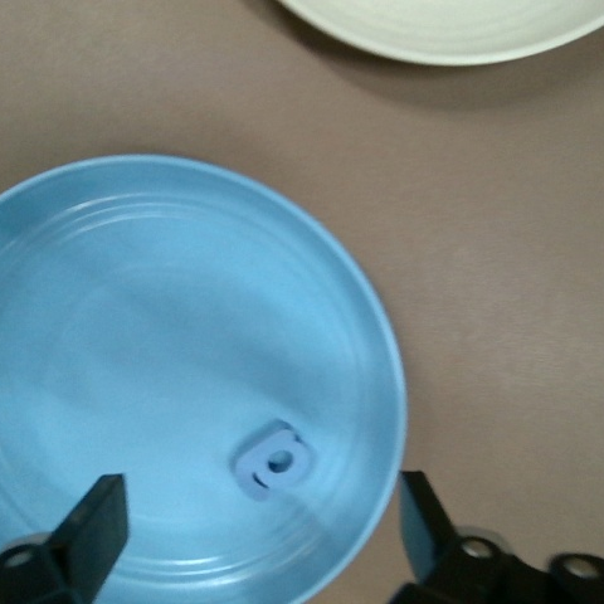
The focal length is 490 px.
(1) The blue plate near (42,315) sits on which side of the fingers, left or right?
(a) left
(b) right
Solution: a
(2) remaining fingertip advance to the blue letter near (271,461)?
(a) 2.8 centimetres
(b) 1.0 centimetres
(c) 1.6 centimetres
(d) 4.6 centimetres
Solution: d
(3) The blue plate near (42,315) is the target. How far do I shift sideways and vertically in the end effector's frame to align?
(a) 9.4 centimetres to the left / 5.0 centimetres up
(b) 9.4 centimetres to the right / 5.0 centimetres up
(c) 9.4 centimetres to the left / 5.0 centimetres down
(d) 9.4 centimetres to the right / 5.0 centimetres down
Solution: a
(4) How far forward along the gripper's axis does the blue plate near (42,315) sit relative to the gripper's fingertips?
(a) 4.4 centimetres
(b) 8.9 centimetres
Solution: a
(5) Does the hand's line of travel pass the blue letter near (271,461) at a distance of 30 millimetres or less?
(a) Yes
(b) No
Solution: a
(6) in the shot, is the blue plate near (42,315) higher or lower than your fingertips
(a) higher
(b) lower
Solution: a
